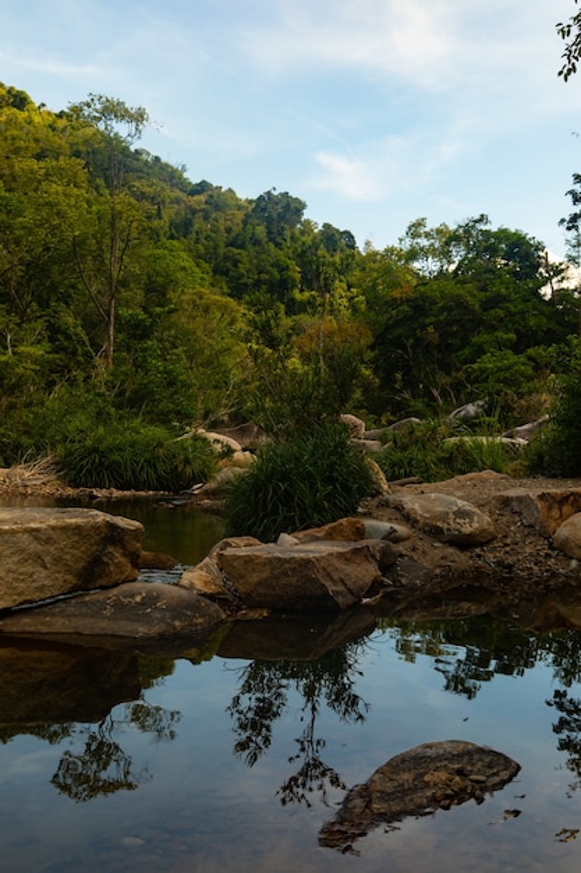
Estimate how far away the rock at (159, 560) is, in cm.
739.1
